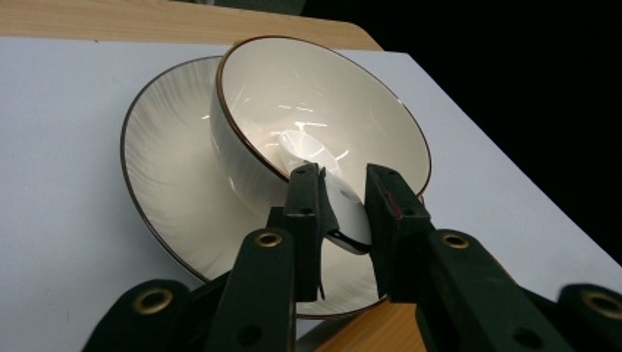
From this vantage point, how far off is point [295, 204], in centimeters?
8.2
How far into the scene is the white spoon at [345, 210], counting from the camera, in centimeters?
9.6
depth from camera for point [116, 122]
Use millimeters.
178
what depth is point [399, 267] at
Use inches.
3.0
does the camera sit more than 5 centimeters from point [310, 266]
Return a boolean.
True
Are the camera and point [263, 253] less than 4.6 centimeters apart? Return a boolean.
False
